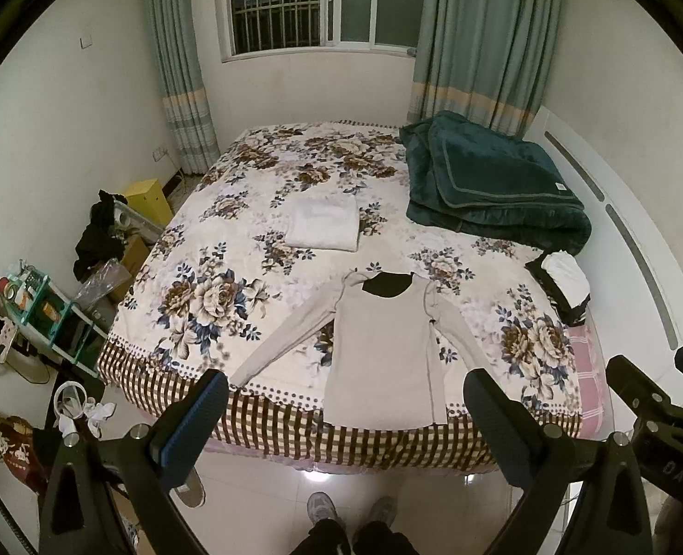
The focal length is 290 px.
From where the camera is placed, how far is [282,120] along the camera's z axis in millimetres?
1830

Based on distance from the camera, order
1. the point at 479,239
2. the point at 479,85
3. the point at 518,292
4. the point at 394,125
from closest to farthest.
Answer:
the point at 518,292 < the point at 479,239 < the point at 479,85 < the point at 394,125

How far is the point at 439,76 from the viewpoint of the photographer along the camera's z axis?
4.363 feet

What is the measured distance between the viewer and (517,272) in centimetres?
91.4

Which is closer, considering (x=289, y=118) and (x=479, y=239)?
(x=479, y=239)

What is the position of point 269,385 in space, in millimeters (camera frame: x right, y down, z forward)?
(-187, 278, 671)

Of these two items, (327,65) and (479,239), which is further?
(327,65)

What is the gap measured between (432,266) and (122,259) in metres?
1.639

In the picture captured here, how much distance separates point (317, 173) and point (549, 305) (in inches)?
44.69

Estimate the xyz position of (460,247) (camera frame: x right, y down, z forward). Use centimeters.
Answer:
(44.7, -11.3, 98.8)

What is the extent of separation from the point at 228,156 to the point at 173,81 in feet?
3.267

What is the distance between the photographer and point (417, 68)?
1329 mm

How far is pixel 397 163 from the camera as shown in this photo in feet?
4.268

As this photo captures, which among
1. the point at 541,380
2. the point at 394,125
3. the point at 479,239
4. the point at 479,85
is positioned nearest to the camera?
the point at 541,380

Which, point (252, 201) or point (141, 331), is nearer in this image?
point (141, 331)

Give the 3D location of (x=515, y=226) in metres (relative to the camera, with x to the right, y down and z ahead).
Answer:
(0.691, -0.209, 0.952)

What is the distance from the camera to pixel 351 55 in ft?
4.599

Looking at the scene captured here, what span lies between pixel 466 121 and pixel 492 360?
4.295 ft

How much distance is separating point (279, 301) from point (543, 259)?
0.980 meters

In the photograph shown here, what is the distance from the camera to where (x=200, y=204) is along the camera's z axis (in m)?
1.143

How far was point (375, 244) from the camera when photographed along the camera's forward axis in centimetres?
99.0

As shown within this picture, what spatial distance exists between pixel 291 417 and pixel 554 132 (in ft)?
6.094

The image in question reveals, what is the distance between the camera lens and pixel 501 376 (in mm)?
658
